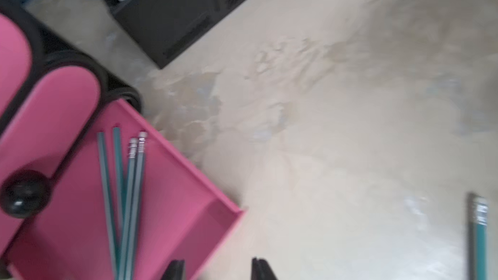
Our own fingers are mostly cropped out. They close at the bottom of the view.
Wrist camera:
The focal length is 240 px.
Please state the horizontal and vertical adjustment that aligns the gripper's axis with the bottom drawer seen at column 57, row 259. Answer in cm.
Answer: left: 15.6 cm, down: 11.2 cm
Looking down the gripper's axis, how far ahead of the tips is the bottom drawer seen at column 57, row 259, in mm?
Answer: about 93 mm
